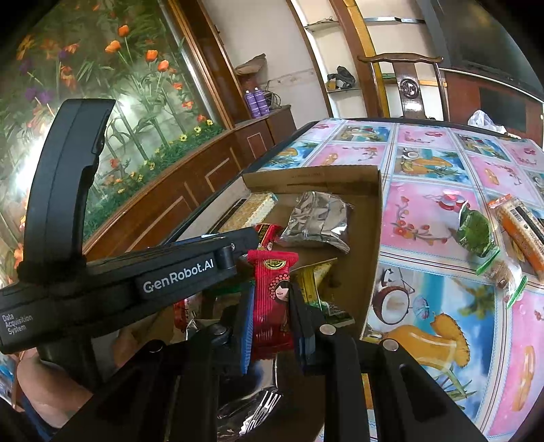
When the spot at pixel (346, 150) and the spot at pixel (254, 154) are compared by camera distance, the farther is the spot at pixel (254, 154).
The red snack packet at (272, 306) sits 0.108 metres from the camera.
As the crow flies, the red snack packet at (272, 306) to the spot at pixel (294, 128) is 1.769 metres.
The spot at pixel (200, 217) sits 0.260 metres from the camera.
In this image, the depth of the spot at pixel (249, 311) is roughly 0.092 metres.
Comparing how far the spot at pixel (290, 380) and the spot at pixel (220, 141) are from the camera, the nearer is the spot at pixel (290, 380).
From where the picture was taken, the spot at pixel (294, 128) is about 1.594 metres away.
